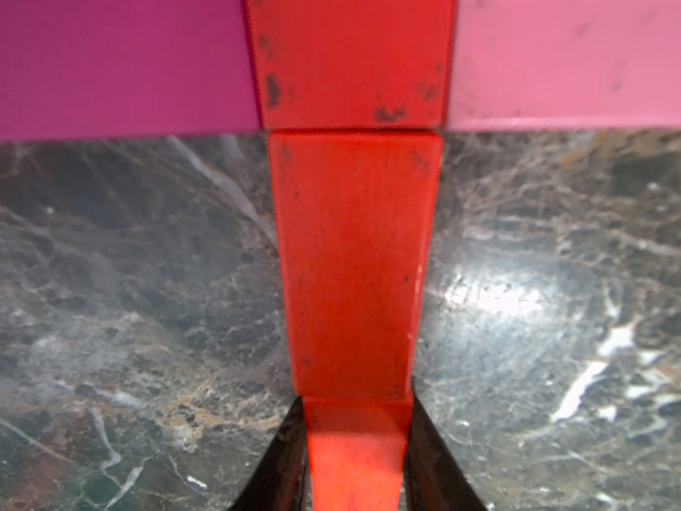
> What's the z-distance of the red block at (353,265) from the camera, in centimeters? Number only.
5.6
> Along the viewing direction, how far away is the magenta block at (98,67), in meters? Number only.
0.047
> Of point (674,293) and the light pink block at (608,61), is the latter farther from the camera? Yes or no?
no
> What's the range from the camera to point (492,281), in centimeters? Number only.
7.2
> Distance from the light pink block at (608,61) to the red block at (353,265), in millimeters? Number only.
50
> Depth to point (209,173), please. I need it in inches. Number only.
2.6
